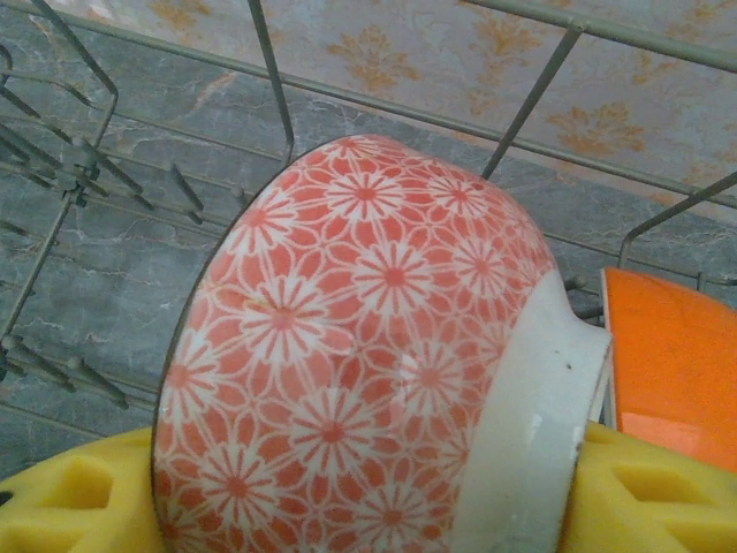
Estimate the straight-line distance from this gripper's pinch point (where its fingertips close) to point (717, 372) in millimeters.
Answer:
105

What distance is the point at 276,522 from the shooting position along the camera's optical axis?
6.6 cm

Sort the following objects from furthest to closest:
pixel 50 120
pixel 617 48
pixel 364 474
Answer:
pixel 50 120
pixel 617 48
pixel 364 474

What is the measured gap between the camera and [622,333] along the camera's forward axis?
5.29 inches

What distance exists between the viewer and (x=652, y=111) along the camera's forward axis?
0.801 feet

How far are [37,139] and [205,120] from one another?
0.367 feet

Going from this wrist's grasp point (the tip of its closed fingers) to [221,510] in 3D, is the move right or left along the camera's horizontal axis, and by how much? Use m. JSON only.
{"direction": "left", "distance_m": 0.023}

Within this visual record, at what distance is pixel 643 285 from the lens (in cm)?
15.2

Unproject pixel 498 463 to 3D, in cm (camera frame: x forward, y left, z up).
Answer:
(6.8, -1.9, -2.9)

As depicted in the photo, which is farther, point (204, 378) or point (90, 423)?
point (90, 423)

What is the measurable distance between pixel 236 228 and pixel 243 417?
0.030 meters

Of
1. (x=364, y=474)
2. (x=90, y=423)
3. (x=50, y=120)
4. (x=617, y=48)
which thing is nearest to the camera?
(x=364, y=474)

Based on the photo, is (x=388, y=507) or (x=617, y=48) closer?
(x=388, y=507)

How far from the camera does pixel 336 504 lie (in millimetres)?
66

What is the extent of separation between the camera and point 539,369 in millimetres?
72

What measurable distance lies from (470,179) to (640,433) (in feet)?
0.285

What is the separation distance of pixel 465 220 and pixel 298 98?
0.269 metres

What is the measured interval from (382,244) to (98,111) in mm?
319

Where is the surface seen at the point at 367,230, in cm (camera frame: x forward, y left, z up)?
(7.4, 0.1, 0.7)

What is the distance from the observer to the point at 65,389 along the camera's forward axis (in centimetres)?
26.2

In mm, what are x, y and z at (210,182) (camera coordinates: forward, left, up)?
(297, 108, 60)

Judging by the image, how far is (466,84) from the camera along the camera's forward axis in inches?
10.73

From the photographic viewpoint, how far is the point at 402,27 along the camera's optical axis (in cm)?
24.9

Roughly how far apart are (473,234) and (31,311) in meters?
0.300

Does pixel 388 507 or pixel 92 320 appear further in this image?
pixel 92 320

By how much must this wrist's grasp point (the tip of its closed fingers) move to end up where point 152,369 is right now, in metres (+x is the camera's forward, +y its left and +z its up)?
(0.173, 0.132, -0.022)

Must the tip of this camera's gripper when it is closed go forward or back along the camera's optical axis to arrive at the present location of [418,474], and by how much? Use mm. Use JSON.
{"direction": "back", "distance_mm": 27}
